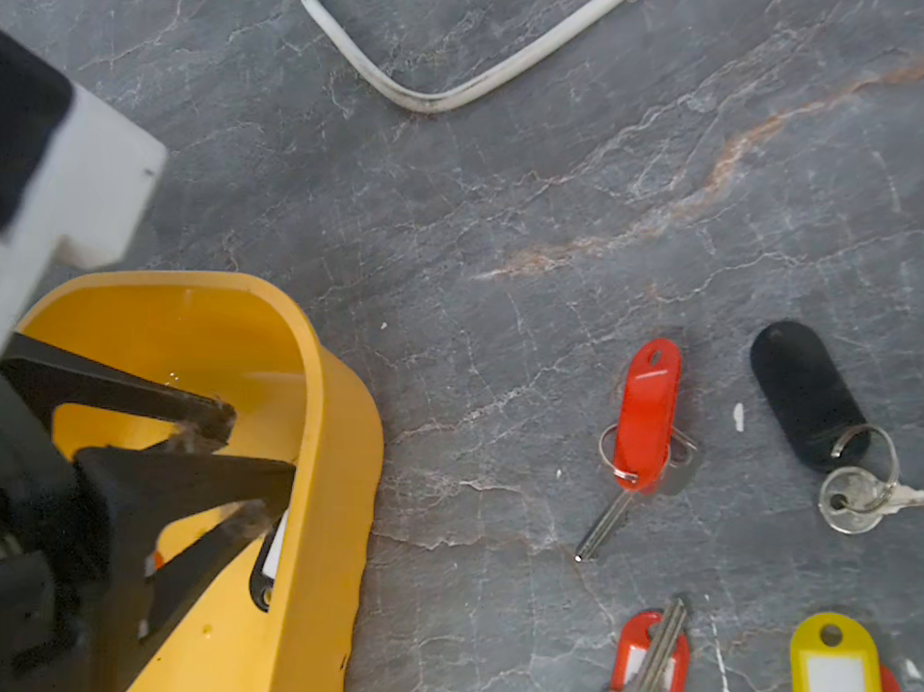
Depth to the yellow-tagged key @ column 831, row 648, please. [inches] 7.3 in or so.
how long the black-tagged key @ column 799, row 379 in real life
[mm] I make the black-tagged key @ column 799, row 379 about 48 mm.
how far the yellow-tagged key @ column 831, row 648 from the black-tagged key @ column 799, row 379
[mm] Just about 77 mm.
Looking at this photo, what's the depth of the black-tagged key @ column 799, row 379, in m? Roughly 0.206 m.
